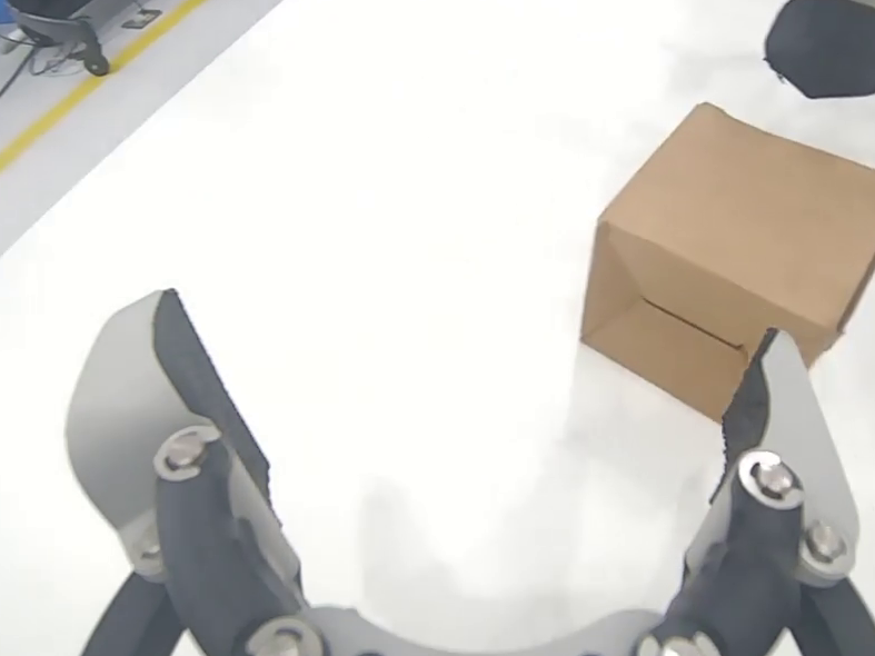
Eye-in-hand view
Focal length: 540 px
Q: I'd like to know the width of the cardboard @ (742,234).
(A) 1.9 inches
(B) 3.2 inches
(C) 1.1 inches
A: (B)
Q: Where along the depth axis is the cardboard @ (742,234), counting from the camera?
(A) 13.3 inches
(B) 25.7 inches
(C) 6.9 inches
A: (C)
